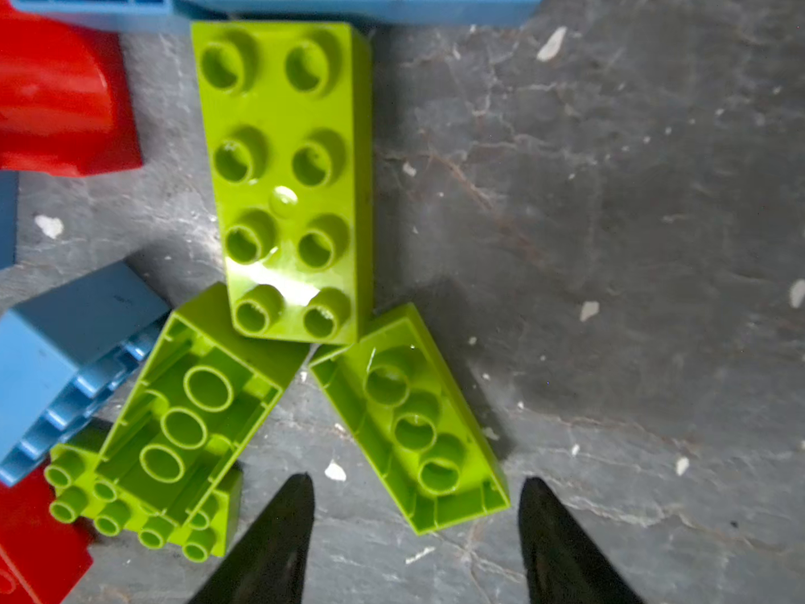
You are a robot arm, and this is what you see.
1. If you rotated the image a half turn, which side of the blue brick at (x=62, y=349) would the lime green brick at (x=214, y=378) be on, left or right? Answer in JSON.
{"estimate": "left"}
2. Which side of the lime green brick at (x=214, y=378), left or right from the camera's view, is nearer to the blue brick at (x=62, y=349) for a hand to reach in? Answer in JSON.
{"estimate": "left"}
